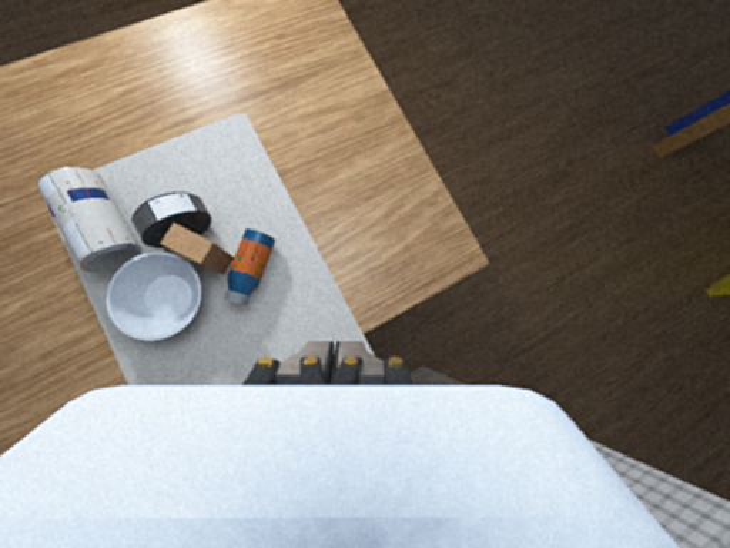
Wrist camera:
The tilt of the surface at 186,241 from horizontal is 0°.
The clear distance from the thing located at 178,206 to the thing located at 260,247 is 45 millimeters.
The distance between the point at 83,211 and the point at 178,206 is 114 millimeters.
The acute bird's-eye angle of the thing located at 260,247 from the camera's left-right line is 73°.
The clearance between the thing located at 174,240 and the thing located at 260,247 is 8 millimeters.
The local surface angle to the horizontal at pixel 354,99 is 0°.
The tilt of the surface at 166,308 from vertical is 90°.
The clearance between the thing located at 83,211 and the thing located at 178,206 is 13 millimeters.
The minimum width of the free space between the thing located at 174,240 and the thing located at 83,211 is 54 millimeters.
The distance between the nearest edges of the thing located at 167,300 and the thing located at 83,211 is 11 millimeters.
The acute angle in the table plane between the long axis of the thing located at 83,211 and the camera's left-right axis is 58°.
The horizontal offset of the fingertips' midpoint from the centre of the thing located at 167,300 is 226 millimeters.
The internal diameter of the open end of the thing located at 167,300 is 103 millimeters.
